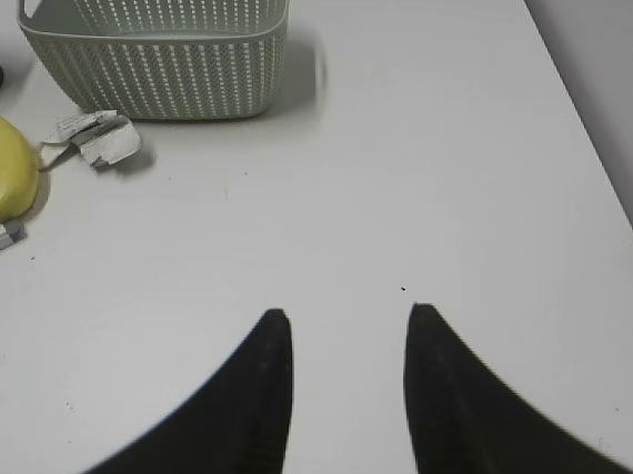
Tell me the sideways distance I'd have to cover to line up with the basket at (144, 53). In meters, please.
Left 0.150 m.
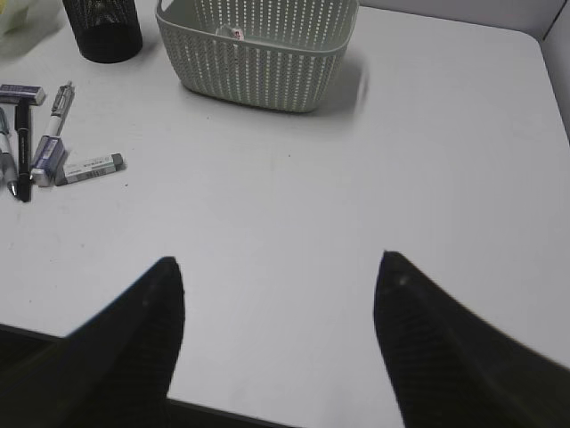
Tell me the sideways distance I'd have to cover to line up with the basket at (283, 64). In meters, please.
Right 0.008 m.
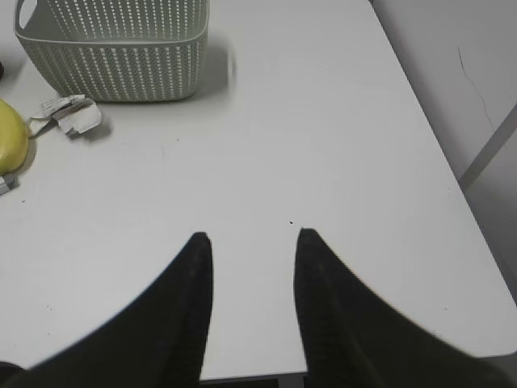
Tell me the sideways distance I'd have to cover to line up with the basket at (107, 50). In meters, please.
Left 0.149 m.
